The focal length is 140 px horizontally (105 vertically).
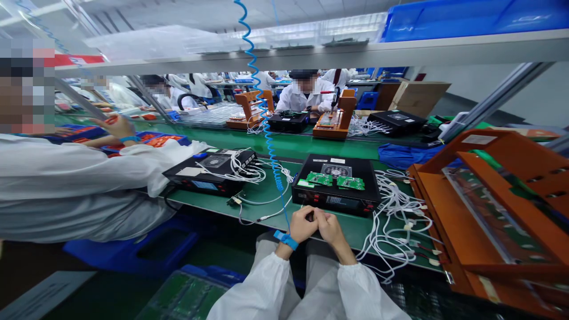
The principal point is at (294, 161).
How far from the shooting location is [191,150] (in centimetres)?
69.4

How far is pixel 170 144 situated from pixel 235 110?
2.662 feet

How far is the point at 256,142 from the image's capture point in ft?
3.893

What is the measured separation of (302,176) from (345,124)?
0.575 metres

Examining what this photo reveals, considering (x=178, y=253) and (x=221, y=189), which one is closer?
(x=221, y=189)

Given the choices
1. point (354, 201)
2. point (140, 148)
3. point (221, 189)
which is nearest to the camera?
point (354, 201)

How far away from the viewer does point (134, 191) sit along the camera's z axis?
1.980ft

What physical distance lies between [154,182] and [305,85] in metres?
1.119

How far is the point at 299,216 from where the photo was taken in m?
0.373

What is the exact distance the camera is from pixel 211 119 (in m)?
1.055

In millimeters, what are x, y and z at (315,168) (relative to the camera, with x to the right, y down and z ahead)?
(70, 30, 467)

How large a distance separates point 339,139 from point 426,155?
43.8 cm

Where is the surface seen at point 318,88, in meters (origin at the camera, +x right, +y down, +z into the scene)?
(0.186, -0.754, 1.068)

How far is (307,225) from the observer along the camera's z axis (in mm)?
359

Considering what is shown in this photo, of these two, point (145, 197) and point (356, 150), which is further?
point (356, 150)

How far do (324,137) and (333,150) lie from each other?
0.811 feet

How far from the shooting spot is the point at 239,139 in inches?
45.95

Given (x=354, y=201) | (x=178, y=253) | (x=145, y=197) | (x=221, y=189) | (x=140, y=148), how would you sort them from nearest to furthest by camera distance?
(x=354, y=201), (x=221, y=189), (x=140, y=148), (x=145, y=197), (x=178, y=253)

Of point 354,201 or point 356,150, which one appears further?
point 356,150

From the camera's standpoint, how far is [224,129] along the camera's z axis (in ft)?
3.491

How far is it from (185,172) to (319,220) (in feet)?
1.615

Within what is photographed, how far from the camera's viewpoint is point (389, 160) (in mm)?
647

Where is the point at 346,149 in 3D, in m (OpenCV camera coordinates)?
(0.371, -0.121, 0.993)
